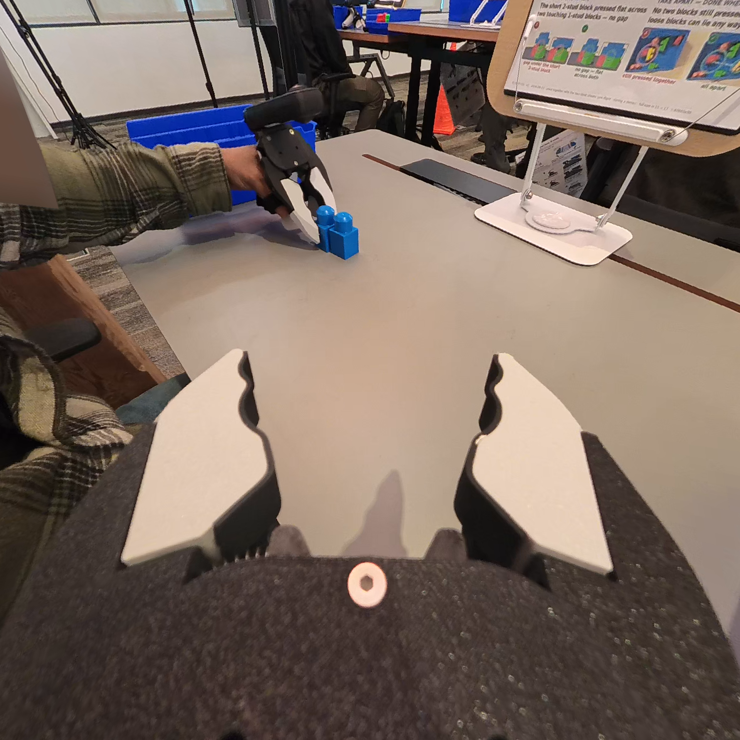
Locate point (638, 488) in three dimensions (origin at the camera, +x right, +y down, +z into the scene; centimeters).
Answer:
(22.3, 9.9, 25.8)

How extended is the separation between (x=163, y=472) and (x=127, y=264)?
52.7cm

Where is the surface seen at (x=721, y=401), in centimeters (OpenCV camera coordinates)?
(35.4, 3.2, 31.3)

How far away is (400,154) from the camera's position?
2.553ft

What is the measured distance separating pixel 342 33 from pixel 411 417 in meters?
2.943

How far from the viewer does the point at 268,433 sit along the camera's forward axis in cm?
28.8

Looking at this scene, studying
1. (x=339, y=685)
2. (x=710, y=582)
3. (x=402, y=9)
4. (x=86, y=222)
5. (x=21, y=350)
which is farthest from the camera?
(x=402, y=9)

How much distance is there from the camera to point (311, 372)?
33.4 cm

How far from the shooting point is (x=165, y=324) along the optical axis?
1.243 feet

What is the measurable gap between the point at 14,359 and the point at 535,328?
1.714ft

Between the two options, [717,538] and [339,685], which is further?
[717,538]

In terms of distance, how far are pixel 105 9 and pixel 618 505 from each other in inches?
223.50

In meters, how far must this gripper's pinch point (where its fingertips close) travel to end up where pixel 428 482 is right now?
0.163

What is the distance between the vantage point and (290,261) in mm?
469

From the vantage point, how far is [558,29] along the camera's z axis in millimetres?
397

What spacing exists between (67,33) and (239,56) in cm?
173.3

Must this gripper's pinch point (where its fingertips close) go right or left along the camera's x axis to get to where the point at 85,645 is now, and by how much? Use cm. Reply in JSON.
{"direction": "left", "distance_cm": 4.1}

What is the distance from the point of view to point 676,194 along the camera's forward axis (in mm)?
891

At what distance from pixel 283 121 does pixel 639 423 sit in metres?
0.522

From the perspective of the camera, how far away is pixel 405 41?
6.389 ft

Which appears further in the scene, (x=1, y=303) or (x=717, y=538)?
(x=1, y=303)

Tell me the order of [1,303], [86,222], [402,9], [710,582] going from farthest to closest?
[402,9]
[1,303]
[86,222]
[710,582]

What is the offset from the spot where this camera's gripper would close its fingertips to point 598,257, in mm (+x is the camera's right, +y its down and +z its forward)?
(349, -162, 331)

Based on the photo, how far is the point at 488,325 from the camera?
382 millimetres

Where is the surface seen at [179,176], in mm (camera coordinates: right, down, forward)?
(-256, -259, 417)

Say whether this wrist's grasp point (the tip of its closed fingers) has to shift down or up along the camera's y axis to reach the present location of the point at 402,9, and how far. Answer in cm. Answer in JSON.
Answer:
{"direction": "up", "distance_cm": 239.1}

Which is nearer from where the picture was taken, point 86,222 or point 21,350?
point 21,350
